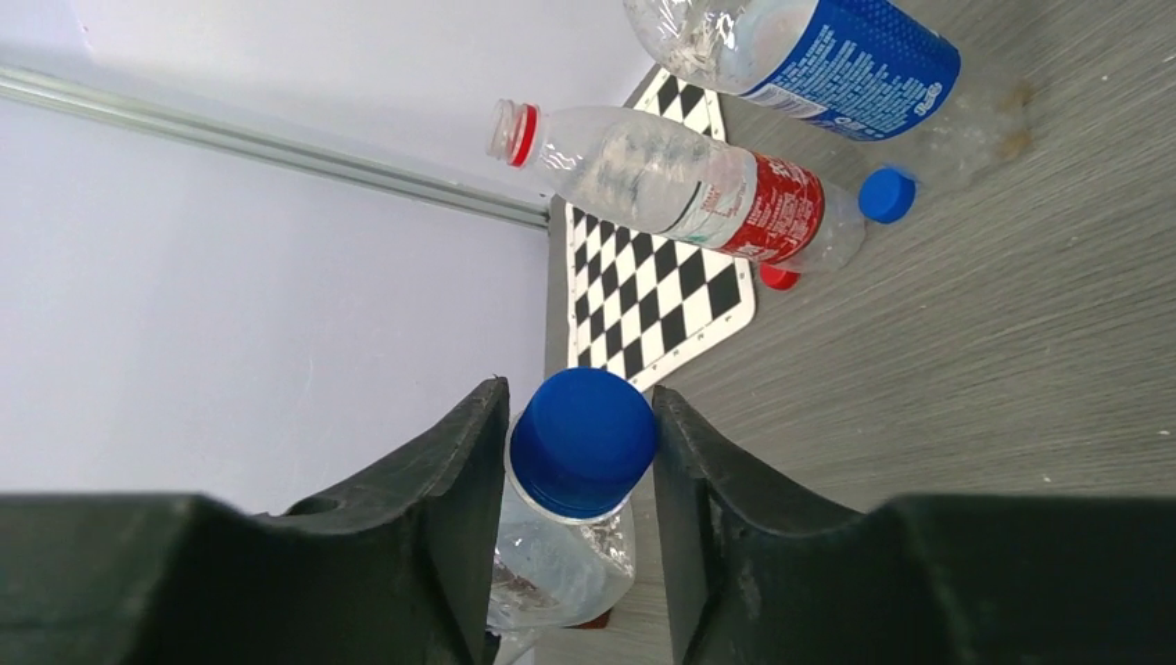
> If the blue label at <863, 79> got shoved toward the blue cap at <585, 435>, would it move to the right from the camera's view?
No.
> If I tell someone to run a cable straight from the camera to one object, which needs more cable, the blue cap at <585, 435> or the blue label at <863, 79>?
The blue label.
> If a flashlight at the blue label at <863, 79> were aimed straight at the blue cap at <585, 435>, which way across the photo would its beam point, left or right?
Left.
